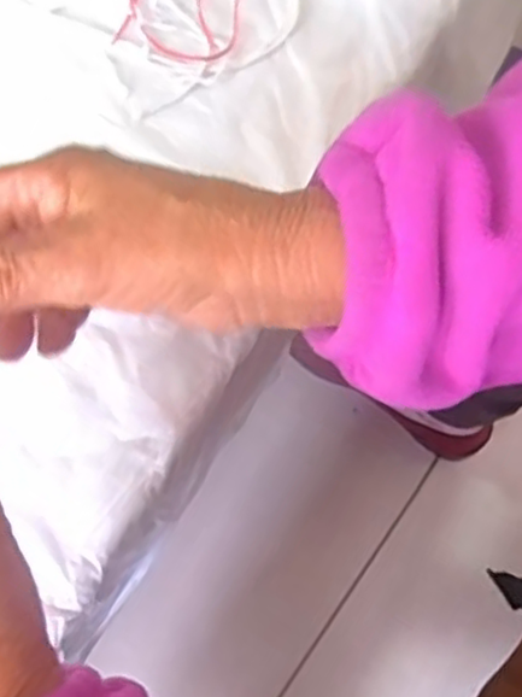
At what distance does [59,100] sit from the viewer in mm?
421

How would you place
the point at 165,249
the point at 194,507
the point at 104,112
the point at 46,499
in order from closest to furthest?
the point at 165,249 < the point at 46,499 < the point at 104,112 < the point at 194,507

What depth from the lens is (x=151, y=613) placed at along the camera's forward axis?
0.729 m

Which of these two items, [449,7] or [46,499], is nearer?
[46,499]

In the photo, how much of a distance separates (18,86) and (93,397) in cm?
17.2

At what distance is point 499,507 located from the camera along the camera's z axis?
0.794 m

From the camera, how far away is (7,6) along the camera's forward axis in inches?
17.00

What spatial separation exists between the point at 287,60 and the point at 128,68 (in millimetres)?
82

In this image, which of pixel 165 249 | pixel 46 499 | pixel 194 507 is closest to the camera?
pixel 165 249

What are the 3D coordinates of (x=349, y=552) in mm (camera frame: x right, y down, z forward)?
(84, 197, 781)

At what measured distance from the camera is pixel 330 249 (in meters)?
0.263

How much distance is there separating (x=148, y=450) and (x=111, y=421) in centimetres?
2.3

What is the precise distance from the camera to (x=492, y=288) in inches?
10.36

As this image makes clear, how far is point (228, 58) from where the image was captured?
426 millimetres

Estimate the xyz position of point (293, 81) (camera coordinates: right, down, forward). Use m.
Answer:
(0.016, -0.136, 0.430)

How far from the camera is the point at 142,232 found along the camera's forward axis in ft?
0.843

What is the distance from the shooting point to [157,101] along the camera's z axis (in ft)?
1.385

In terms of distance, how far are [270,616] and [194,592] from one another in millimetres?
75

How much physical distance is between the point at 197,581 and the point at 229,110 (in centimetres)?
47.2

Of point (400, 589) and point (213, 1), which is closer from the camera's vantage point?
point (213, 1)

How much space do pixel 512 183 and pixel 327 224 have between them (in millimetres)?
56

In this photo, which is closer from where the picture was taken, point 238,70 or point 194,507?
point 238,70

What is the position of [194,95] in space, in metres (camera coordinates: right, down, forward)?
(-0.035, -0.129, 0.424)
